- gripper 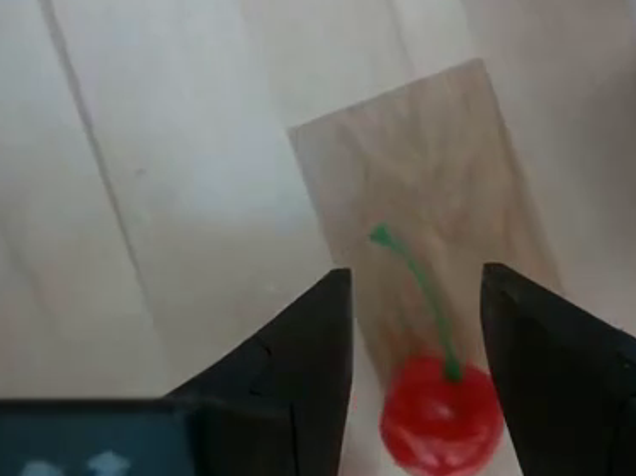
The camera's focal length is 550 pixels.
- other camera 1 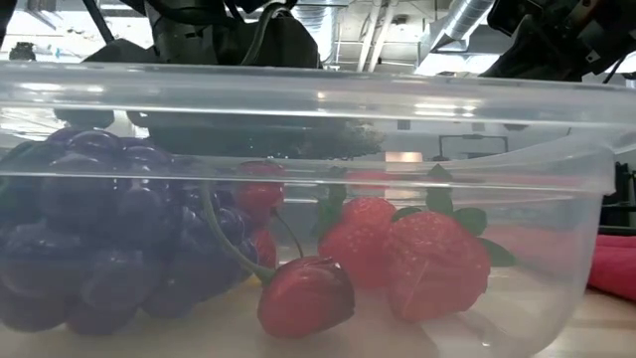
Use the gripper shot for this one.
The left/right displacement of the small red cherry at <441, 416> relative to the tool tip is 6 mm right.
